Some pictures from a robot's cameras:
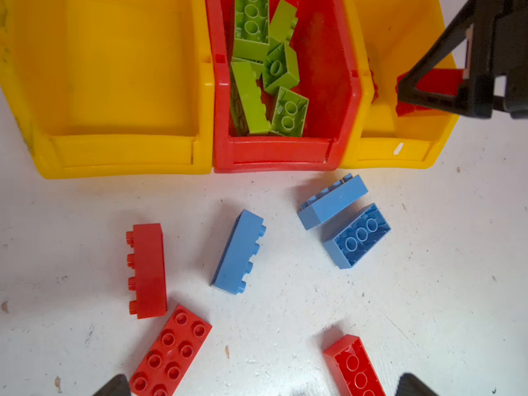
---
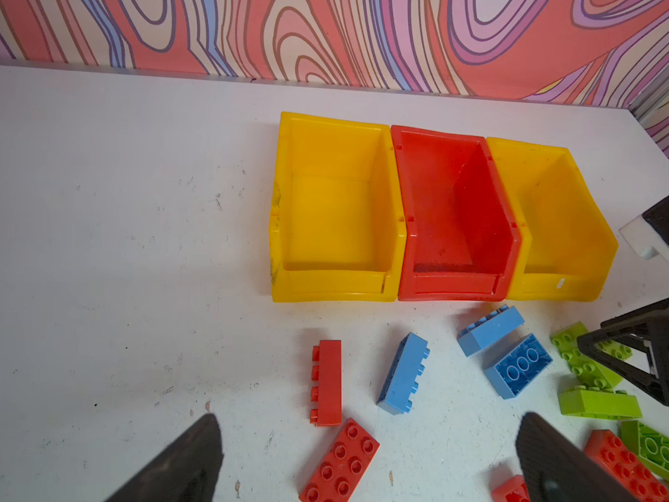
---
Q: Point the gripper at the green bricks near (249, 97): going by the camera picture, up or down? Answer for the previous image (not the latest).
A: Up.
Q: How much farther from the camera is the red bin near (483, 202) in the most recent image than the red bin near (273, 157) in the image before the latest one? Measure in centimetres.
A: 11.8 cm.
